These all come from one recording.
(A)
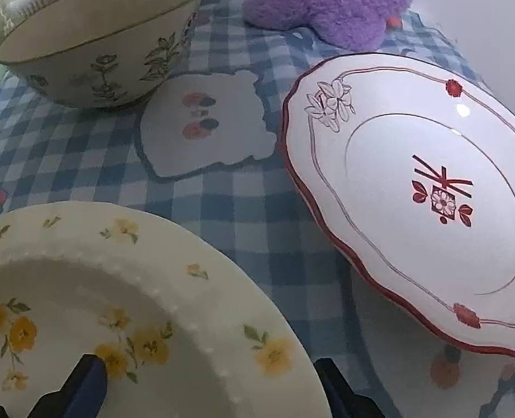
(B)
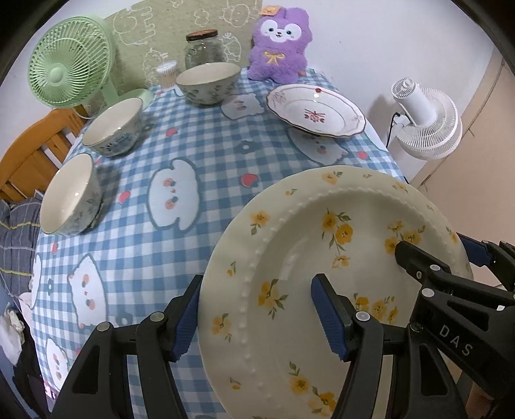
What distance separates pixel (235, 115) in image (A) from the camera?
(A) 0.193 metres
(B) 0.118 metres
(A)
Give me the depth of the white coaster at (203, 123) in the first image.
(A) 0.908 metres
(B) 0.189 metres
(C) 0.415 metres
(B)
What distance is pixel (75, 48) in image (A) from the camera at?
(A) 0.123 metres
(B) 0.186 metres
(A)
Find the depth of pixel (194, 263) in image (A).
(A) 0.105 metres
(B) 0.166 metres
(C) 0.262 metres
(A)
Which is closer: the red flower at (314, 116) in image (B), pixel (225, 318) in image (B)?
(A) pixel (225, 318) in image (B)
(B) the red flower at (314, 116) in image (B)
(A)
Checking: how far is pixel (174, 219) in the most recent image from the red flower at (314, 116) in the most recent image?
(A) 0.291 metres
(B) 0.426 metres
(A)
